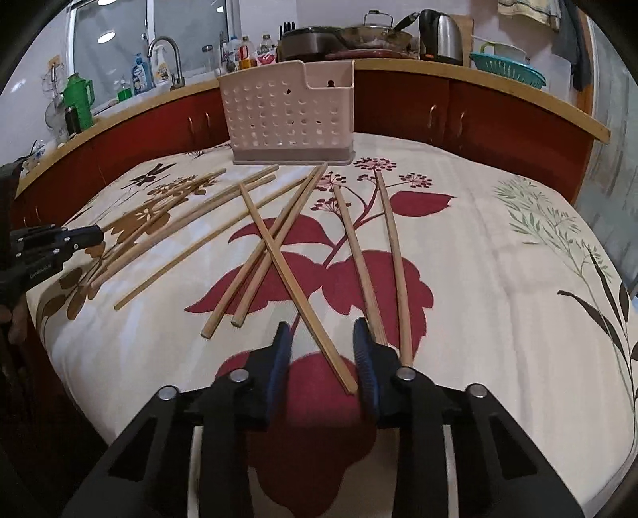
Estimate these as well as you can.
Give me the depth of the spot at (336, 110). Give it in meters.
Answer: 0.254
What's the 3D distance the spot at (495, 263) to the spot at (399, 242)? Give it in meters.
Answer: 0.084
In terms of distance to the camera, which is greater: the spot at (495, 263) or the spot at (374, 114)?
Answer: spot at (374, 114)
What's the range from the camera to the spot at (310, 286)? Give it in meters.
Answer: 0.157
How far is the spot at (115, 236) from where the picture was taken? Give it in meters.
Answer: 0.228
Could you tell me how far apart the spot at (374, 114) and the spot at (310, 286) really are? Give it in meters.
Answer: 0.687
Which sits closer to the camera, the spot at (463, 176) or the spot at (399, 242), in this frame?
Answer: spot at (399, 242)
